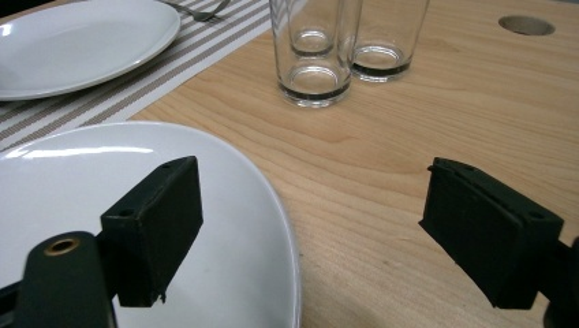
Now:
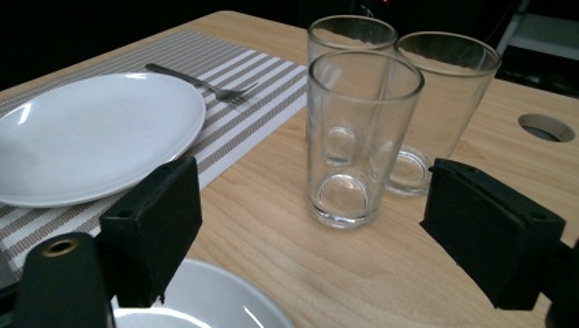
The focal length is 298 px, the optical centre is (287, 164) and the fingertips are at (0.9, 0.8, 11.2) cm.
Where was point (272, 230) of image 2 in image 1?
[244, 113]
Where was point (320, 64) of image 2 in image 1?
out of view
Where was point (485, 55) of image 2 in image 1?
out of view
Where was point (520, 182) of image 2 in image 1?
[493, 67]
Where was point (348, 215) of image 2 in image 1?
[318, 95]
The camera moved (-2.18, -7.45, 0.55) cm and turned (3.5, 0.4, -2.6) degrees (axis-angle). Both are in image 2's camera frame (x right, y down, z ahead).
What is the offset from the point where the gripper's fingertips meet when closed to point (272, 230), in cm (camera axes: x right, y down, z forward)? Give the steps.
Same point in image 1: (244, 113)
Lens distortion: small
Corrected for the turn = (244, 113) rotated by (-3.5, -0.4, 2.6) degrees = (244, 130)
Disparity in y = 130 - 230 = -100 px
Pixels from centre = 130 - 164 = -34 px
Depth = (focal length * move down - pixels from centre * move ahead) / disparity = (298 * (-7.45) - (-34) * 0.55) / (-100) = (-2220.1 - (-18.7)) / (-100) = -2201.4 / (-100) = 22.0 cm
Right of the camera = (x - centre x) * depth / focal length = (272 - 287) * 22.0 / 298 = -1.1 cm
Down from the camera = (y - centre y) * depth / focal length = (230 - 164) * 22.0 / 298 = 4.9 cm
Offset = (right, down, depth) - fingertips = (-1.1, 4.9, 22.0) - (0.9, 0.8, 11.2) = (-2.0, 4.1, 10.8) cm
Between the fingers? no
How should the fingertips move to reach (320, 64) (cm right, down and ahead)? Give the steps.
Same point in image 1: out of view, so can't triangulate
Depth by eye: about 17.6 cm
Right of the camera = (x - centre x) * depth / focal length = (320 - 287) * 17.6 / 298 = 1.9 cm
Down from the camera = (y - centre y) * depth / focal length = (64 - 164) * 17.6 / 298 = -5.9 cm
Offset = (right, down, depth) - fingertips = (1.9, -5.9, 17.6) - (0.9, 0.8, 11.2) = (1.0, -6.7, 6.4) cm
Between the fingers? no
